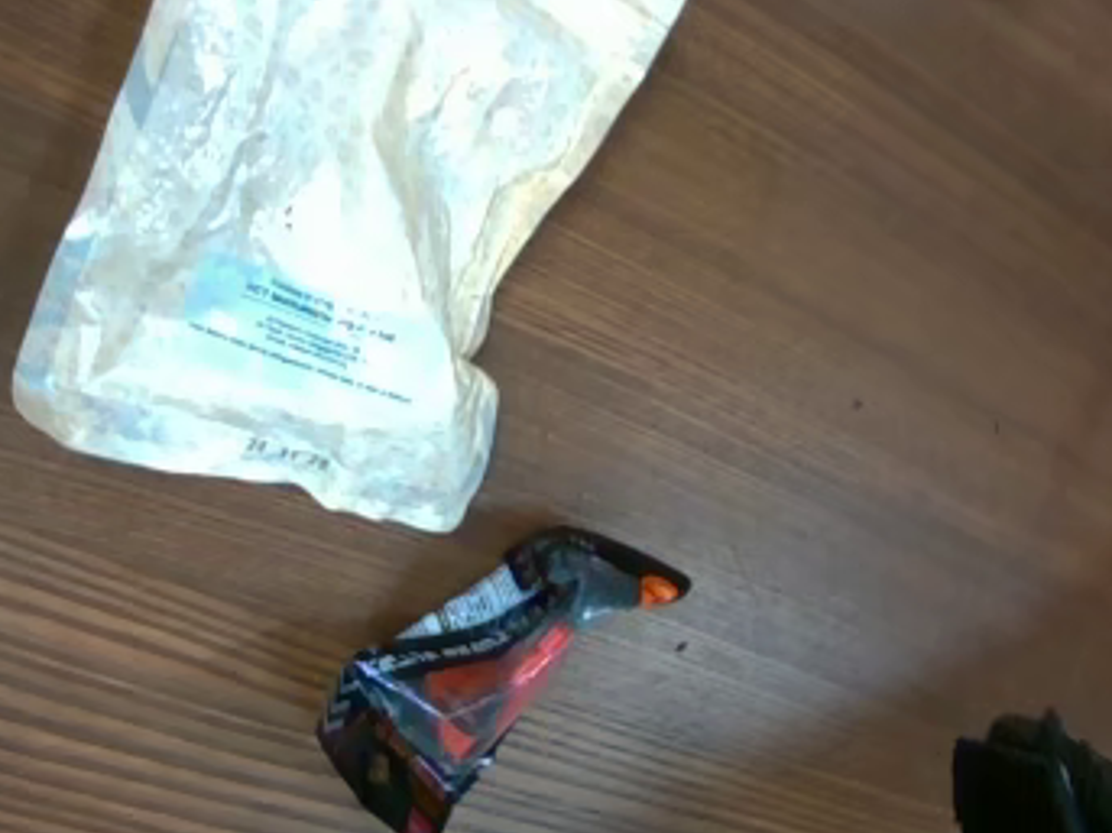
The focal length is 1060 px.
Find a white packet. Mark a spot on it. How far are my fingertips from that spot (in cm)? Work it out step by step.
Where the fingertips would meet: at (437, 777), depth: about 9.5 cm
White packet: at (419, 1), depth: about 32.4 cm
Ahead = object depth - fingertip depth = 32.4 - 9.5 = 22.9 cm
Right of the fingertips: about -0.8 cm
Down from the fingertips: about -15.8 cm
Distance = sqrt(ahead^2 + right^2 + down^2) = sqrt(22.9^2 + (-0.8)^2 + (-15.8)^2) = 27.8 cm
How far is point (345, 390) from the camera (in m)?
0.317
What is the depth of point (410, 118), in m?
0.324
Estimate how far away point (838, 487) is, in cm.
43.0
